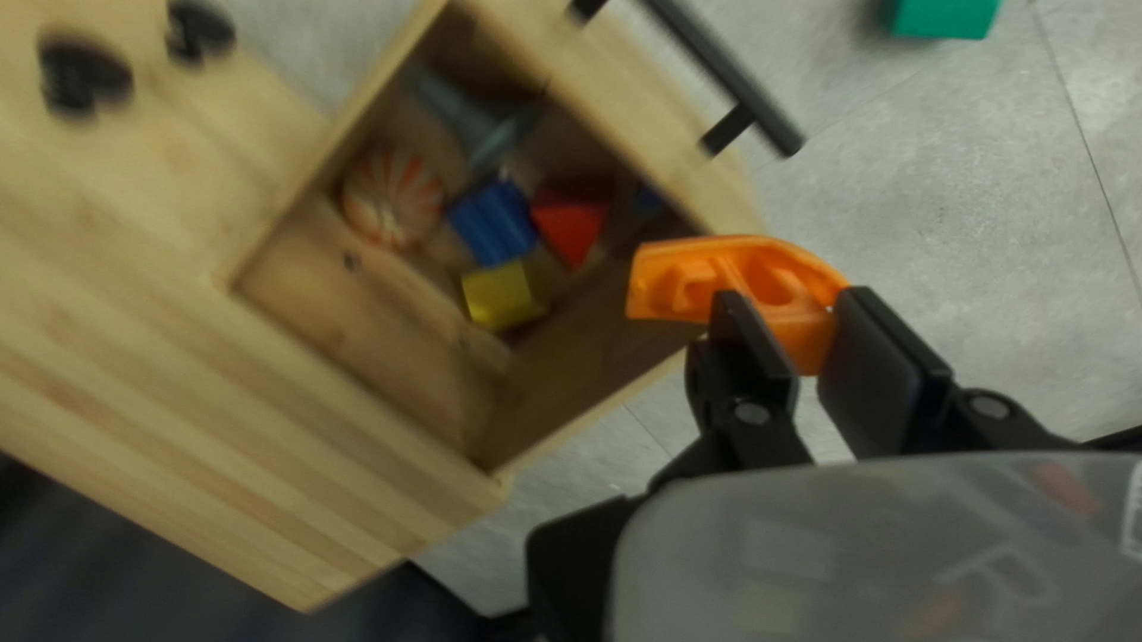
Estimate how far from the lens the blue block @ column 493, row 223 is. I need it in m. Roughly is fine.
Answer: 0.34 meters
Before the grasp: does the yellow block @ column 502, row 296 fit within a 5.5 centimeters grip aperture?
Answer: yes
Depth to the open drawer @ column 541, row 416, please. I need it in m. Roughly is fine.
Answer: 0.31 meters
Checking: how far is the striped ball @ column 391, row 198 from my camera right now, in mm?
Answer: 344 millimeters
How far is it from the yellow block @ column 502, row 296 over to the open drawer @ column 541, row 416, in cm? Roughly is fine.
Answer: 9 centimeters
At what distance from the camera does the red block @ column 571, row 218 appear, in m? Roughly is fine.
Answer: 0.32 meters
